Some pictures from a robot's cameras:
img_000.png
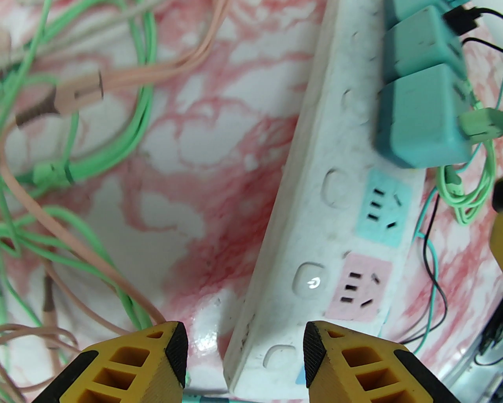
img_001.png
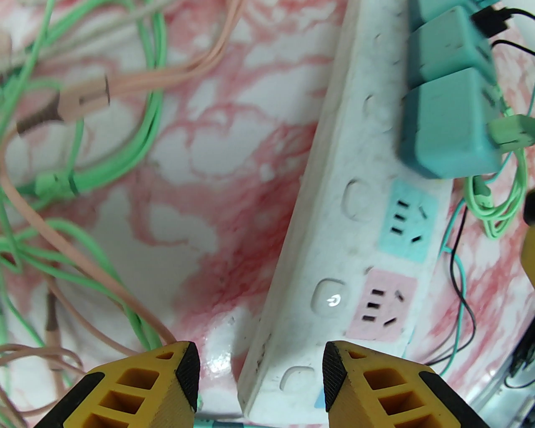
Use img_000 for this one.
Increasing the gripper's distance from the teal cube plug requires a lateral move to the left.
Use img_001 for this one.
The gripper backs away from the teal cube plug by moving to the left.
